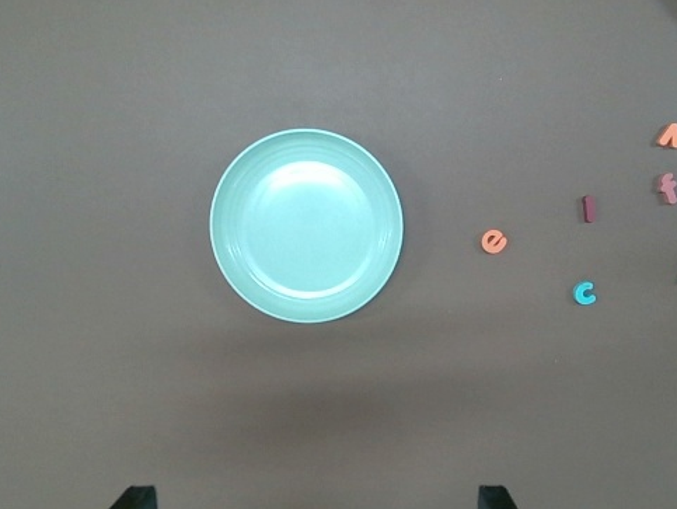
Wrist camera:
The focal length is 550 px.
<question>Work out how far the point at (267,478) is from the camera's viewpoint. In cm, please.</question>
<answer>~61.2 cm</answer>
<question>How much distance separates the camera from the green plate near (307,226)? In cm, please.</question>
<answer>~57.7 cm</answer>
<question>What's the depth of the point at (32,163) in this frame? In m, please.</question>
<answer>~0.578 m</answer>
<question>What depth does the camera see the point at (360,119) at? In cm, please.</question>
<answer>~57.2 cm</answer>
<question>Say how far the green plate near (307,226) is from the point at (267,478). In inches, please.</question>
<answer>~11.6 in</answer>
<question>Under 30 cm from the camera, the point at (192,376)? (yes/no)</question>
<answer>No</answer>
